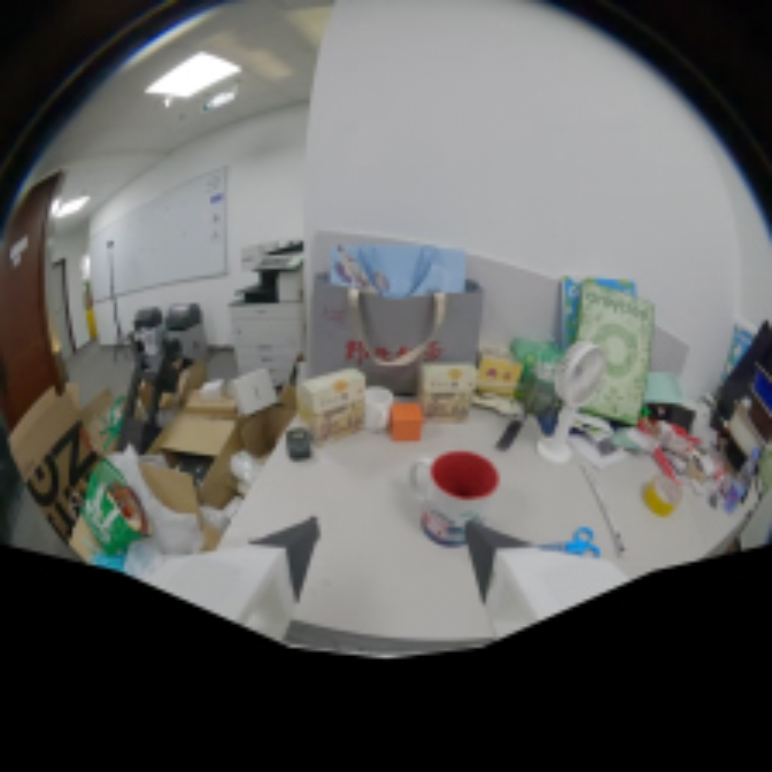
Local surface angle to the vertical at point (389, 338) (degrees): 7°
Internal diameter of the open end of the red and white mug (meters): 0.076m
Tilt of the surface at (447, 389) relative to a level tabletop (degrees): 90°
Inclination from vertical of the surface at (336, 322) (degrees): 0°
